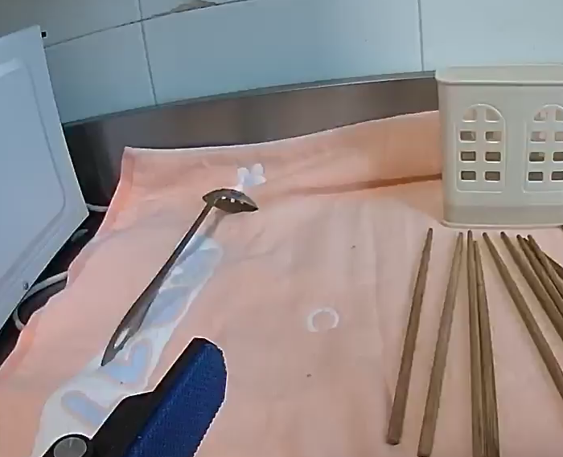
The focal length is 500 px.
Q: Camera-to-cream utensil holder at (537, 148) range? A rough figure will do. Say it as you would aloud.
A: thirty-eight centimetres
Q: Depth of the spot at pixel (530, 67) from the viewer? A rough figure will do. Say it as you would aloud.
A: forty centimetres
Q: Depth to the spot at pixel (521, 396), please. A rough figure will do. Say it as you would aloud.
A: twenty-six centimetres
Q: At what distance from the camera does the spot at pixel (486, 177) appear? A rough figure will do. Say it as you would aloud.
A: forty-one centimetres
